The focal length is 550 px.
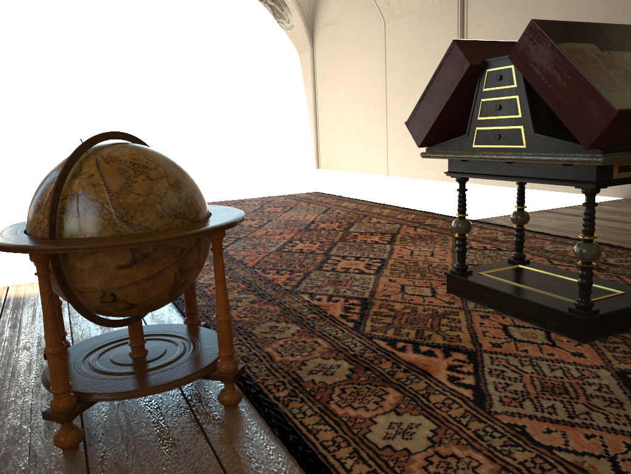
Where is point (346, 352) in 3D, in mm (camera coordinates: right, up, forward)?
(191, -656, 3428)

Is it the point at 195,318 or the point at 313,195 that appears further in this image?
the point at 313,195

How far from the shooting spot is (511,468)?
87.2 inches

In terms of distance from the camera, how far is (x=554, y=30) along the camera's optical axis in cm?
316

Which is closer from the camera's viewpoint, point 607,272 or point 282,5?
point 607,272

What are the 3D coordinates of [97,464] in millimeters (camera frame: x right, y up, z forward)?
(-968, -958, 2420)

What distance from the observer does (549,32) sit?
313cm

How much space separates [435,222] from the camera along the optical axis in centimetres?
786

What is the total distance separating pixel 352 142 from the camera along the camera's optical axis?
58.1ft

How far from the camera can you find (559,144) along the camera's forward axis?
3.23 m

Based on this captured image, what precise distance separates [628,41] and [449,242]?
3358mm

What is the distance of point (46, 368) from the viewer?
2.88 meters

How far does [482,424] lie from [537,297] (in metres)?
1.51

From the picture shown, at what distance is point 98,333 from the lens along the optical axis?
4061 mm

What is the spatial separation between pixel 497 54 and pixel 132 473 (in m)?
3.46

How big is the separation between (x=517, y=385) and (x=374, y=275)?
2385 mm

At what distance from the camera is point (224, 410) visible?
284cm

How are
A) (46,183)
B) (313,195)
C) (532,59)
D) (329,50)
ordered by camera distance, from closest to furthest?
(46,183), (532,59), (313,195), (329,50)

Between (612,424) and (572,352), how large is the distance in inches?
33.1

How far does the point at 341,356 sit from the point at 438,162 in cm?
1113

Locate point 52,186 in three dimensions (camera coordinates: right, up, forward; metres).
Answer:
(-1.22, 0.29, 2.52)

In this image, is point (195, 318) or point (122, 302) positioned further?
point (195, 318)

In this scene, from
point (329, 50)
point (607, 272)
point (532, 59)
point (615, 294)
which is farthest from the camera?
point (329, 50)
